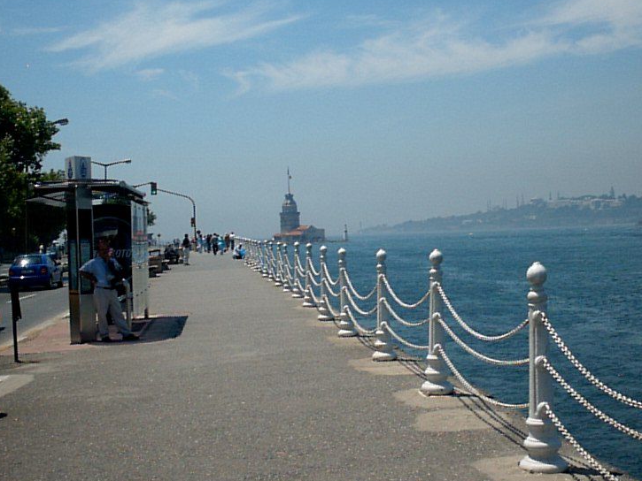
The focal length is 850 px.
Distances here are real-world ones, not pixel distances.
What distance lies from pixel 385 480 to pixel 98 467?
2.32 meters

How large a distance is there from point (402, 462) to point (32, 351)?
9.72 metres

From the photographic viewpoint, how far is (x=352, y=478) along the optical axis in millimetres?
6138

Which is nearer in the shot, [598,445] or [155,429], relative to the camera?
[155,429]

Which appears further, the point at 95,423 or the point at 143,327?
the point at 143,327

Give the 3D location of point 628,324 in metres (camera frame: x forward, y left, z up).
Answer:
(32.08, -11.79, -3.26)

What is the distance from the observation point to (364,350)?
12.6m

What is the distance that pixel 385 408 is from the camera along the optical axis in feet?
27.7

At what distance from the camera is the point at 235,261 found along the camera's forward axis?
49.6 meters

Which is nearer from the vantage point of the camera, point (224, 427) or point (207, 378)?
point (224, 427)

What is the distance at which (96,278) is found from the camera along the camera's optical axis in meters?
15.0

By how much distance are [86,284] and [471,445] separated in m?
10.0

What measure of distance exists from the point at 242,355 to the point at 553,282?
4876 centimetres

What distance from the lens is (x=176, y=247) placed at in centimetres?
7173

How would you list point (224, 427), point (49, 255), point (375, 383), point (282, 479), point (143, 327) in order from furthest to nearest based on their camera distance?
point (49, 255) > point (143, 327) > point (375, 383) > point (224, 427) > point (282, 479)

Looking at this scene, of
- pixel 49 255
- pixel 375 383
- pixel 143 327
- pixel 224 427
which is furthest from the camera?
pixel 49 255

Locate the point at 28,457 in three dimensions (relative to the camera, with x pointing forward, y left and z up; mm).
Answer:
(7260, 2414, -1799)

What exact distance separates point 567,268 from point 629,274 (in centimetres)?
1229

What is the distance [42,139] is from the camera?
210ft

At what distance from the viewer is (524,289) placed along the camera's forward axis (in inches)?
2004

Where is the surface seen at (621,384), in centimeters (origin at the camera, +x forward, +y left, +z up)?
(1925, -690, -331)

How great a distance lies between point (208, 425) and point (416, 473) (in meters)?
2.55

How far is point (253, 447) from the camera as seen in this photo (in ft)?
23.4
